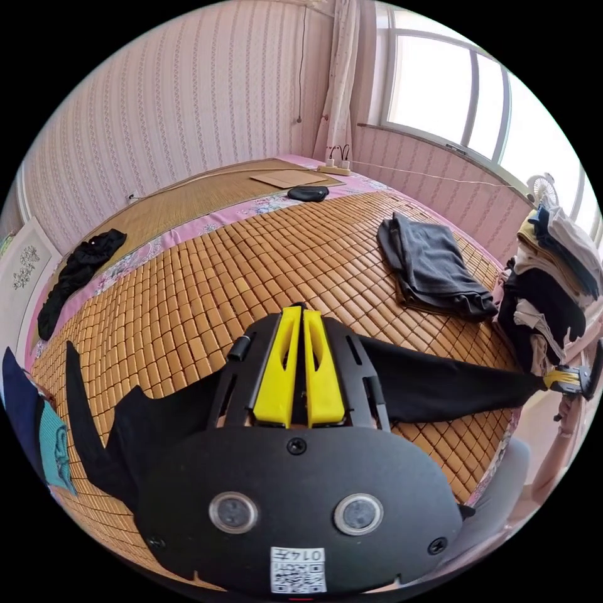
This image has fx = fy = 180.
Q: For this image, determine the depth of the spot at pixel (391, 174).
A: 1181 millimetres.
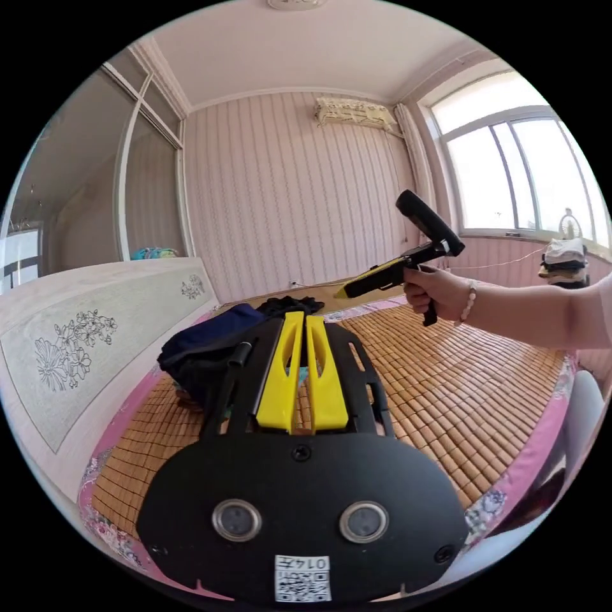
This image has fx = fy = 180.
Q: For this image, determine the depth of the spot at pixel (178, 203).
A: 1424 millimetres.
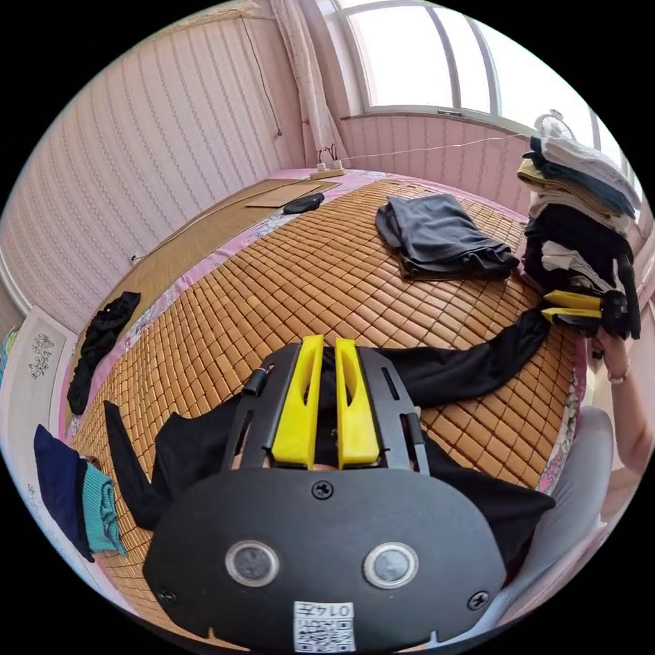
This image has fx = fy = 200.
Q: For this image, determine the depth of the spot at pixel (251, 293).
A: 441 millimetres.
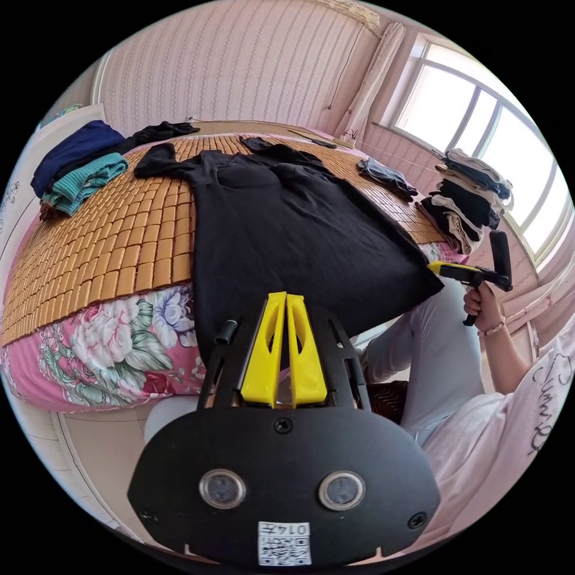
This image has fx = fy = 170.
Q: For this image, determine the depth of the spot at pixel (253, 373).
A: 68 millimetres.
